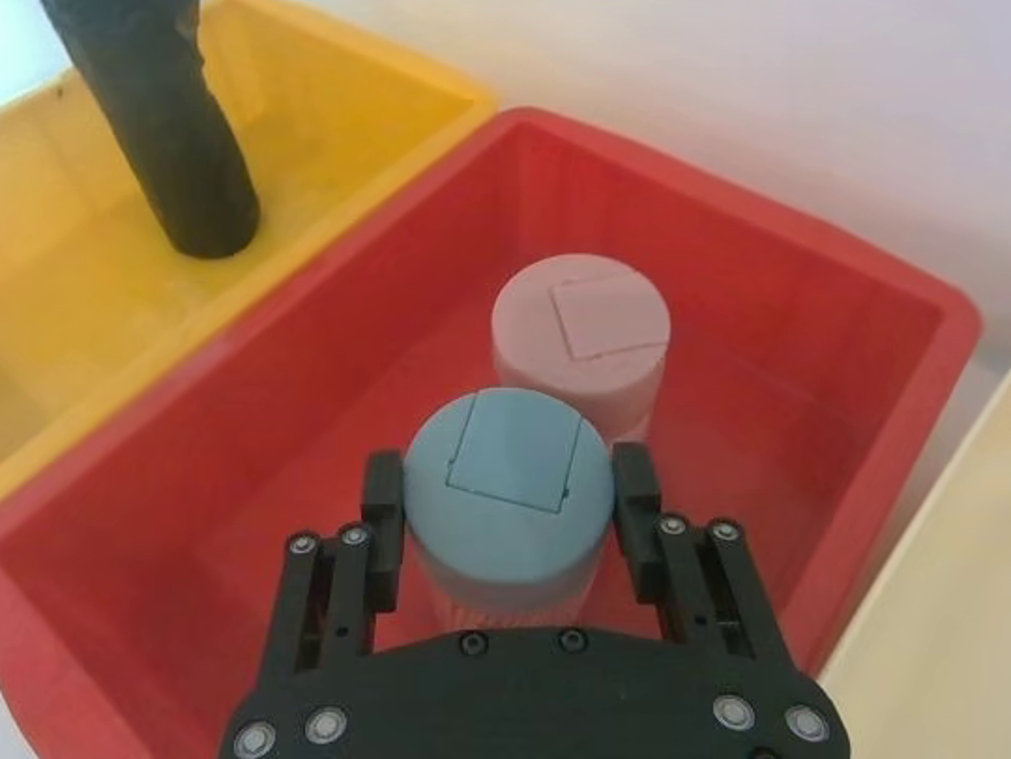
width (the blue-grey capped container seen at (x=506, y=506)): 5 cm
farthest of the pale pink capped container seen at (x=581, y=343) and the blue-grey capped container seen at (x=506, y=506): the pale pink capped container
